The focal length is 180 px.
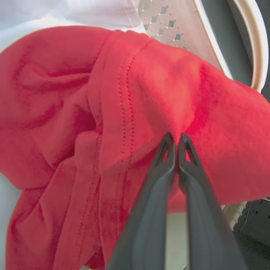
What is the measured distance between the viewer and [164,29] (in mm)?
171

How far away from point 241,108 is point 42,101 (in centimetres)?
13.4

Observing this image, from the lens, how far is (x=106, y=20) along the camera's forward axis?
0.168 metres

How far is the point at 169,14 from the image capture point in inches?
6.16

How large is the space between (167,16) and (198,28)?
33mm

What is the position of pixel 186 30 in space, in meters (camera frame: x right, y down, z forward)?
(0.045, -0.094, 0.155)

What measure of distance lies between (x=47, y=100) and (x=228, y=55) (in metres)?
0.348

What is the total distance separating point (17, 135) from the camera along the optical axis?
149 mm

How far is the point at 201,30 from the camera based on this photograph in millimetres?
144

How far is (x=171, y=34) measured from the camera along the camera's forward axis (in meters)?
0.168

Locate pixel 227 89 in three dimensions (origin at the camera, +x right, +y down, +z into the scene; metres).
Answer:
(0.059, -0.029, 0.107)

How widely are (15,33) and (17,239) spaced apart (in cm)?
15.4

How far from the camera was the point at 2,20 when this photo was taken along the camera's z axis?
0.459ft

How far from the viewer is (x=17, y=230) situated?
15.2 centimetres

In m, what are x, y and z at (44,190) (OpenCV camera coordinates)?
(-0.067, 0.042, 0.154)

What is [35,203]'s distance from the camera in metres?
0.154

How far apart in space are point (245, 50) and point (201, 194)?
36.3cm

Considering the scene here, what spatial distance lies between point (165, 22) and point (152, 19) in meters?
0.015
